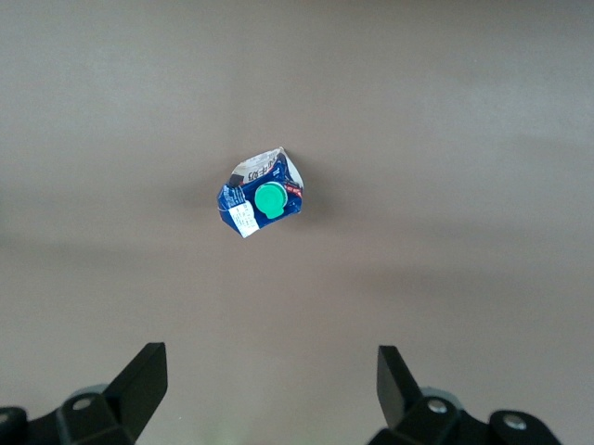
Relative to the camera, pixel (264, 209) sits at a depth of 38 cm.
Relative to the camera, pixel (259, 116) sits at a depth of 54 cm.
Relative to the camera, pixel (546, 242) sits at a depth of 59 cm.
